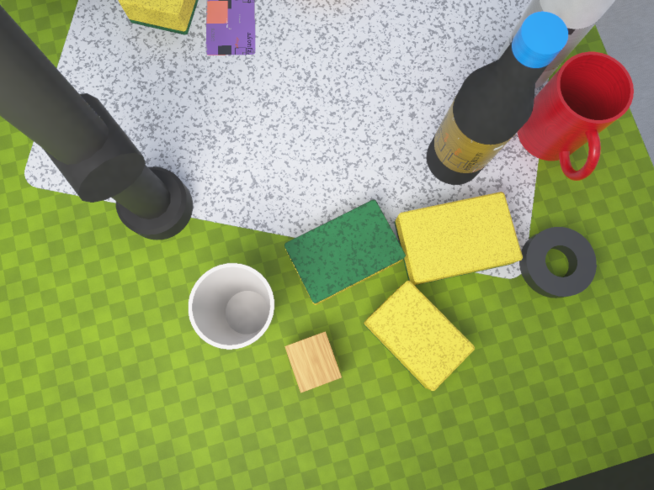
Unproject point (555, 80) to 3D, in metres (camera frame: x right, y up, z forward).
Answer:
(0.206, 0.149, 0.477)

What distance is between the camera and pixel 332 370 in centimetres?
48.2

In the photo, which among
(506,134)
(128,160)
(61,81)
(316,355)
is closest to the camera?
(61,81)

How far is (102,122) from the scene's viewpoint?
355 millimetres

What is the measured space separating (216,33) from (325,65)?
12.5 centimetres

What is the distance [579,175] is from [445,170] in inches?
4.91

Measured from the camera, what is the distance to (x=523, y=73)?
35.8cm

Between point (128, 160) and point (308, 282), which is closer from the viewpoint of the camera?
point (128, 160)

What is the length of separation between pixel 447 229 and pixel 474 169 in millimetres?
62

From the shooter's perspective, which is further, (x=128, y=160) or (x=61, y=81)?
(x=128, y=160)

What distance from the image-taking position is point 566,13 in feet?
1.47

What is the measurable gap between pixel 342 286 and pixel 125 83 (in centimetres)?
32.3

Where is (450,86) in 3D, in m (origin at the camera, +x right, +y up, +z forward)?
(0.135, 0.172, 0.577)

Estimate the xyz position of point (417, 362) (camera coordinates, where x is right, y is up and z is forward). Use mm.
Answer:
(84, -108, 487)

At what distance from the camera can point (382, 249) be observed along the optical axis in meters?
0.52

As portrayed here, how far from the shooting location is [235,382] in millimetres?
519

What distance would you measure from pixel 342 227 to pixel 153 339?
21.7 cm

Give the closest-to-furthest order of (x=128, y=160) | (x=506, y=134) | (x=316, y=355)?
(x=128, y=160) → (x=506, y=134) → (x=316, y=355)

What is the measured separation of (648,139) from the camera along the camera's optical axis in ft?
4.04

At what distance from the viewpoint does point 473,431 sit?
1.683ft

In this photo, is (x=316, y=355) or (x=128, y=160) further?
(x=316, y=355)

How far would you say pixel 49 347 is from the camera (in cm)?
52.3

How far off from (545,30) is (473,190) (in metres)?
0.23
